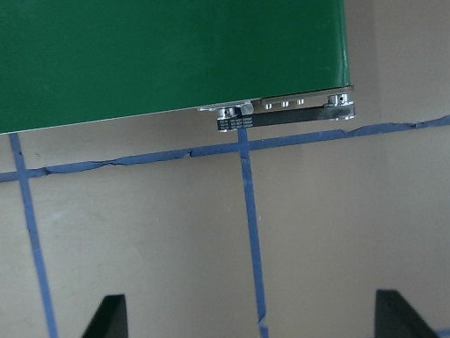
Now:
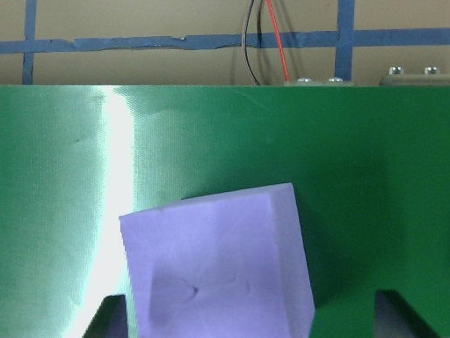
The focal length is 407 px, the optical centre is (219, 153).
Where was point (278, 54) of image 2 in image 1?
out of view
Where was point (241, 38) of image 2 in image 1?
out of view
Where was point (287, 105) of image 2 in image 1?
out of view
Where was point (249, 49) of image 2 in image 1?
out of view
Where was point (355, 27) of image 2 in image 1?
out of view
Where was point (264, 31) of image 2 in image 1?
out of view
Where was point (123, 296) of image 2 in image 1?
on the gripper
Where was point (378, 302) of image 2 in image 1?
on the gripper
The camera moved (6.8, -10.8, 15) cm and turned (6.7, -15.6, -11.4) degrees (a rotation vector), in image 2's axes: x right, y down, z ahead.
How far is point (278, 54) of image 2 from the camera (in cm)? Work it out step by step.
In image 1: out of view, so can't triangulate
Depth by eye ≈ 26.3 cm
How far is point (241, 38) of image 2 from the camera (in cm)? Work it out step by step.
In image 1: out of view, so can't triangulate
Depth by eye ≈ 27.0 cm
